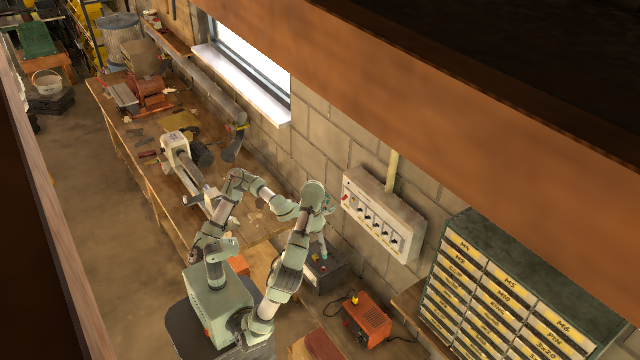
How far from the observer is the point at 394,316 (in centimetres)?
219.9

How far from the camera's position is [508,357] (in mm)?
1307

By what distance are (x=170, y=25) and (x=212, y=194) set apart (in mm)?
1825

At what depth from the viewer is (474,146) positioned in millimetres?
652

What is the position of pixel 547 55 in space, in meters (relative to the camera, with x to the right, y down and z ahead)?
(0.380, -0.208, 0.724)

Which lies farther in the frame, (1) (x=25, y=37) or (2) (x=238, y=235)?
(1) (x=25, y=37)

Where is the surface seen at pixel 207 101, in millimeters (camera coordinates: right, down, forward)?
(-900, -628, 3468)

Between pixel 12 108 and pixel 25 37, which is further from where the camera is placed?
pixel 25 37

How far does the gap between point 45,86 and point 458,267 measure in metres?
5.116

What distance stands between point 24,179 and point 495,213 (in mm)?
613

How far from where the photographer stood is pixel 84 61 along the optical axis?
584.9 cm

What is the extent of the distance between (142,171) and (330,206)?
1.361m

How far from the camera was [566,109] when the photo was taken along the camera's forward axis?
571 mm

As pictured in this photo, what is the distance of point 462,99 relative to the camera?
63.9 cm

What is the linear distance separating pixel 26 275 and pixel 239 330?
1.280 m

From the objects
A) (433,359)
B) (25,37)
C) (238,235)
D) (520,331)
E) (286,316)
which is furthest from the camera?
(25,37)

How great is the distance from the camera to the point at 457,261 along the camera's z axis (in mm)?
1341

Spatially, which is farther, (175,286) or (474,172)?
(175,286)

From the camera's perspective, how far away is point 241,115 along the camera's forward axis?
279.2cm

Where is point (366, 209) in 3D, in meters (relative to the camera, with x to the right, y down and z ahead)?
(0.200, 0.127, 1.862)

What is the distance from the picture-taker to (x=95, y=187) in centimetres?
405.8

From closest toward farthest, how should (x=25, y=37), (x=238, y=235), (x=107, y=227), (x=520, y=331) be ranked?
(x=520, y=331)
(x=238, y=235)
(x=107, y=227)
(x=25, y=37)

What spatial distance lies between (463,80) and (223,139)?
272.7 centimetres
